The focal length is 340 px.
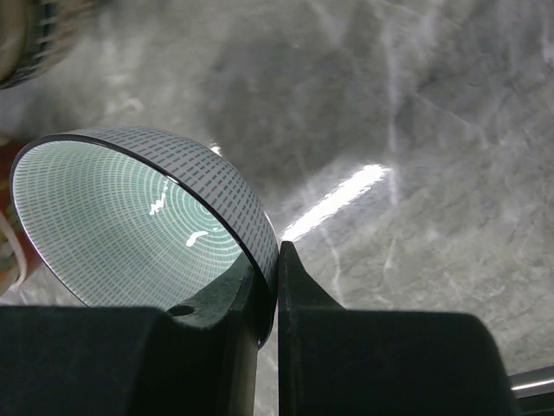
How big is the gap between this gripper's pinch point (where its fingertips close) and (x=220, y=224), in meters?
0.032

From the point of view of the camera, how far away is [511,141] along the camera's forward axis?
0.469 feet

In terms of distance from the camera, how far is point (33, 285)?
1.212ft

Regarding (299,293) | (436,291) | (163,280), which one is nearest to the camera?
(299,293)

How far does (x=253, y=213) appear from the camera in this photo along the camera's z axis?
11.5 centimetres

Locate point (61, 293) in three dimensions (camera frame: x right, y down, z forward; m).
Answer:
(-0.235, 0.092, 0.356)

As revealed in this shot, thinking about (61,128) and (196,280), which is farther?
(61,128)

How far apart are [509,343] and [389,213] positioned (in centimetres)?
11.0

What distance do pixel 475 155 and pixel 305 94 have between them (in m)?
0.082

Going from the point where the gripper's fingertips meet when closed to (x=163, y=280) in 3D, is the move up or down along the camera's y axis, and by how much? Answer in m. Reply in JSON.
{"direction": "down", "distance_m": 0.019}

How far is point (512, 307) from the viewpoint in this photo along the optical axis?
0.184 meters

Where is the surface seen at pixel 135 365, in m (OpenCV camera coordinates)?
(-0.013, 0.014, 0.031)

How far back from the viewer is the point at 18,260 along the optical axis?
20.7 cm

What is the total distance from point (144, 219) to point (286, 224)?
81 mm

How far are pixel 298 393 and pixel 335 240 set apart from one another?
0.174 metres

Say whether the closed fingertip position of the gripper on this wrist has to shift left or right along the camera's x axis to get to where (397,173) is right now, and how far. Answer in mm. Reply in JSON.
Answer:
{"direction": "right", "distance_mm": 62}

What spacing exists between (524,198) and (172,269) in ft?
0.564

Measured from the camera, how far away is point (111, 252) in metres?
0.165

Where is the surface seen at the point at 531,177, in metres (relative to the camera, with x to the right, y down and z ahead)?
(0.109, -0.013, 0.147)

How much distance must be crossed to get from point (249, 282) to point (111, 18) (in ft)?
0.534

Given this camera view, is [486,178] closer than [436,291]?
Yes

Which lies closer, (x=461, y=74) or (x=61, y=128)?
(x=461, y=74)

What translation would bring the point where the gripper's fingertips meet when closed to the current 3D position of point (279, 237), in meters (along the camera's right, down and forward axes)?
(0.003, 0.001, 0.064)

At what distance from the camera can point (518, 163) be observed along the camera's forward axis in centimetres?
14.6

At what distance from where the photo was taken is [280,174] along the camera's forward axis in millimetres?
190

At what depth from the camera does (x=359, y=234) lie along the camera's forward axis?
193mm

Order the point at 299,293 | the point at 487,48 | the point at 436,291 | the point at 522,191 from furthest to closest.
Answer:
the point at 436,291, the point at 522,191, the point at 487,48, the point at 299,293
